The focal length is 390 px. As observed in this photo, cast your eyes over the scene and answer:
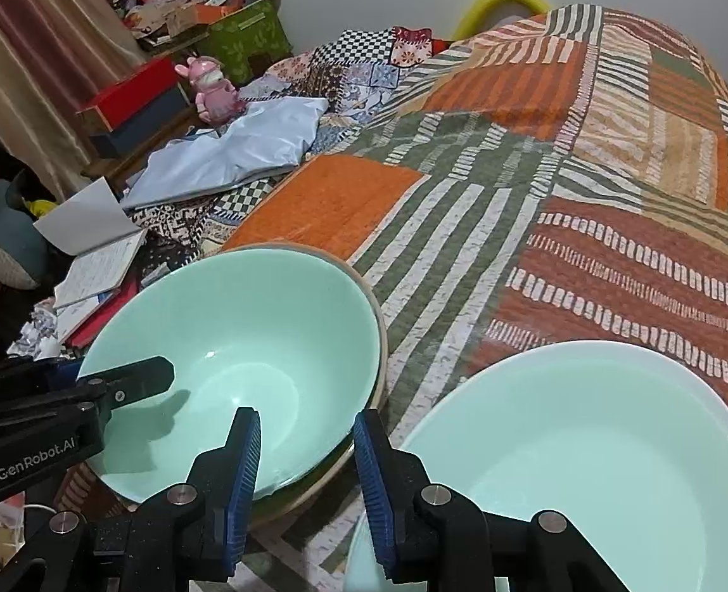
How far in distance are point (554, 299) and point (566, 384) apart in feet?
0.214

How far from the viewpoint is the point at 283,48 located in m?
1.492

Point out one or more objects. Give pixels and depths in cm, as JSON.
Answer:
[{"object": "wide mint-green plate", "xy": [585, 476], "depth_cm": 13.6}, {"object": "mint-green bowl", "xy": [249, 363], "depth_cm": 20.1}, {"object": "tan-rimmed bowl", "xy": [372, 312], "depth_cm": 17.0}]

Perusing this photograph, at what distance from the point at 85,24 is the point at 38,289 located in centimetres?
118.2

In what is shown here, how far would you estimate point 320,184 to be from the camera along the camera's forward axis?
1.106 feet

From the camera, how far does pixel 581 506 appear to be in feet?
0.425

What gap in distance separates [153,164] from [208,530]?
2.884 feet

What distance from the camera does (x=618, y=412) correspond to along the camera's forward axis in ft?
0.470

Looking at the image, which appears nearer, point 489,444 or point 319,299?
point 489,444

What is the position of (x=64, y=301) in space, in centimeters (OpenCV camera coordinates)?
(-55.2, -0.1, 57.4)

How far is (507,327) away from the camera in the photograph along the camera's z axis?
20.0 cm

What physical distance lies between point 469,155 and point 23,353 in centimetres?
79.0

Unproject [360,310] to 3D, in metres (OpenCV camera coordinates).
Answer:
(-0.002, 0.006, 0.176)

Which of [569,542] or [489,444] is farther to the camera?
[489,444]

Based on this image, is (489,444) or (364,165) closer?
(489,444)

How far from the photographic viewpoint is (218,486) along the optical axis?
0.075m

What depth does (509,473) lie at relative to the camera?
0.478 ft

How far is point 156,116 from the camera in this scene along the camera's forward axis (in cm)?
89.0
